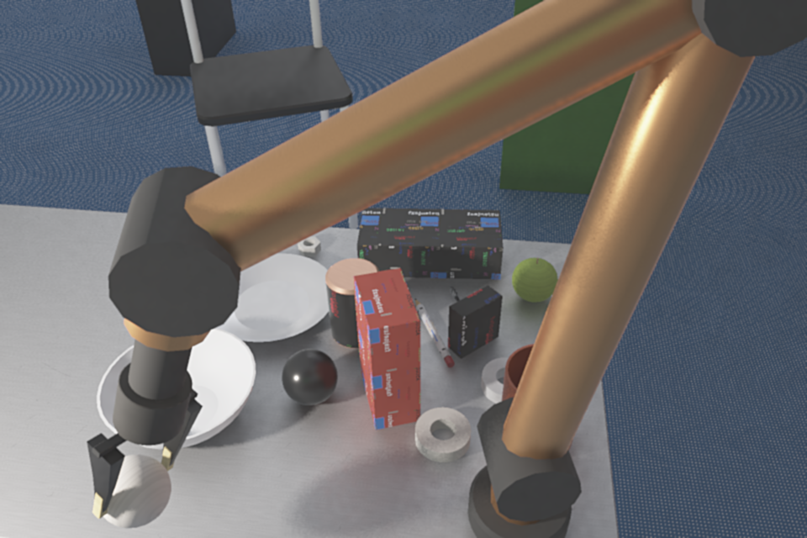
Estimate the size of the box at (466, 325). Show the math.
Physical size ~ 8.4 cm
Endpoints: (448, 336), (501, 305)
Apparent size = sqrt((501 - 448)**2 + (336 - 305)**2) = 61 px
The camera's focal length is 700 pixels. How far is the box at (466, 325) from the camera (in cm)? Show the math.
Depth = focal length * physical size / apparent size = 700 * 8.4 / 61 = 96.4 cm
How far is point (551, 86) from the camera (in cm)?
41.6
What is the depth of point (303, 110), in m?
1.954
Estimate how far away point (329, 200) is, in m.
0.449
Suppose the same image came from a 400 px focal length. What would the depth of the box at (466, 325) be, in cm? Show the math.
Depth = focal length * physical size / apparent size = 400 * 8.4 / 61 = 55.1 cm
